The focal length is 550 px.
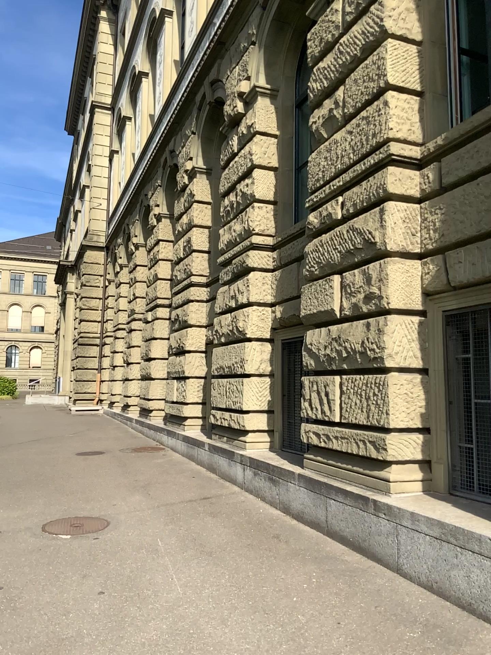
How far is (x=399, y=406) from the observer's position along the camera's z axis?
473 cm

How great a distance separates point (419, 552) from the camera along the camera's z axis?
3916mm

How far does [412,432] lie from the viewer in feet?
15.3

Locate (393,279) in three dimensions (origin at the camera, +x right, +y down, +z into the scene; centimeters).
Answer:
(133, -37, 487)

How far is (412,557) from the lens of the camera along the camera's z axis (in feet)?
13.0

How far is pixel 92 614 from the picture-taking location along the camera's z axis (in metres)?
3.42

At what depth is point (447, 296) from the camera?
180 inches

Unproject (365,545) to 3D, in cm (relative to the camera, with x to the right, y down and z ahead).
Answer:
(98, 181, 441)

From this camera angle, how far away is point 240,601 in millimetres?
3670

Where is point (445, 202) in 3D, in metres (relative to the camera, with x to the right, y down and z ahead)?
(1.67, -0.98, 4.54)

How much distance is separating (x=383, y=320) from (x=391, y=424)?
0.92 metres

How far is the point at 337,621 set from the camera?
3494mm

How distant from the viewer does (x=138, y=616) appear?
3.43m

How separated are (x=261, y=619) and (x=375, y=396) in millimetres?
2113
